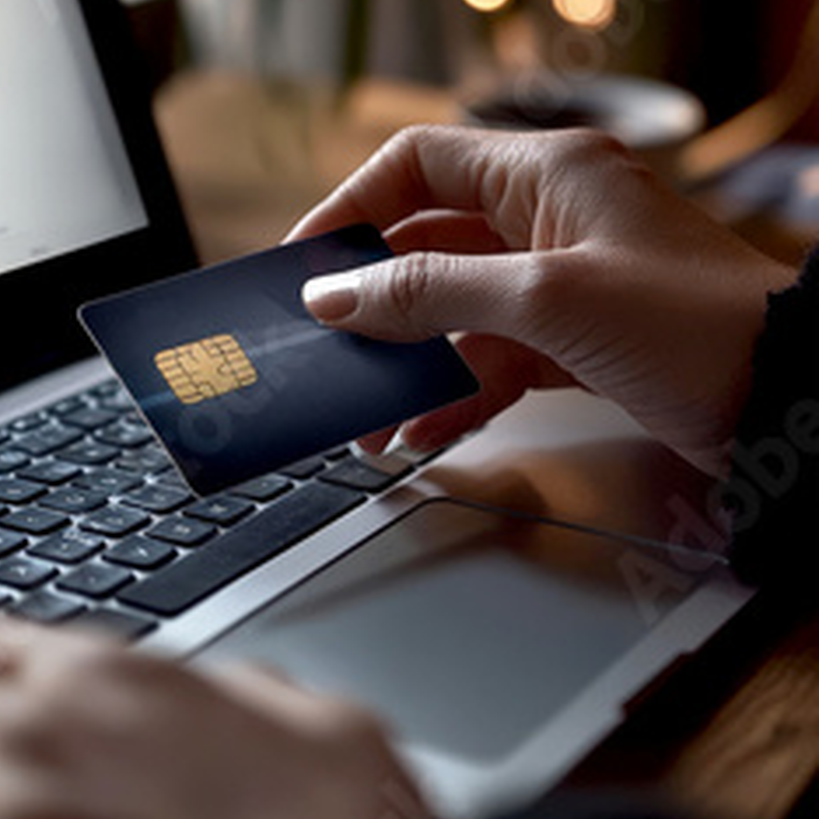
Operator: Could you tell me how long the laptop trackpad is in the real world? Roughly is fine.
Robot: 141 mm.
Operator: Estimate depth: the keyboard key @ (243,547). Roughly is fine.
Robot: 720 mm.
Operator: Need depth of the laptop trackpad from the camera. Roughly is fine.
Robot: 679 mm.
